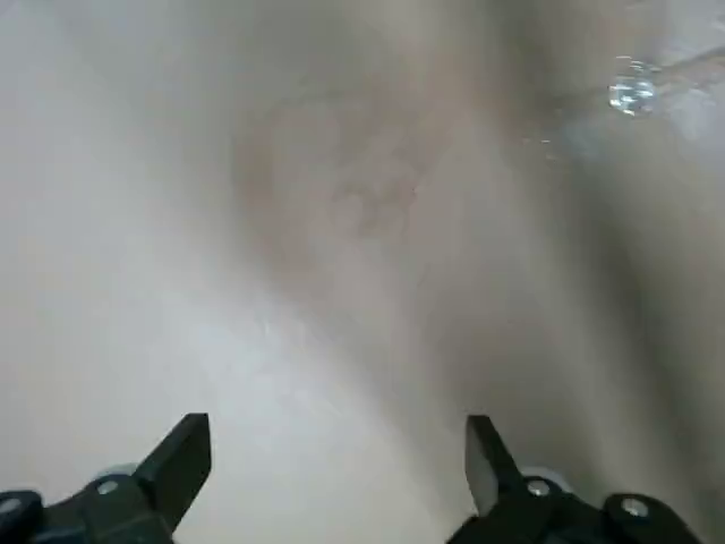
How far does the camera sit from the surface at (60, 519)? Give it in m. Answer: 0.096 m.
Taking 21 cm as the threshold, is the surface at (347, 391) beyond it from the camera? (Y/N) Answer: Y.
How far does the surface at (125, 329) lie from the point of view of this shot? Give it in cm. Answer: 43.4 cm.
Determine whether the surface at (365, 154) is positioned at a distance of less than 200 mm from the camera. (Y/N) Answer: N.
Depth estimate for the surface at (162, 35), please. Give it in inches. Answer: 15.7 in.
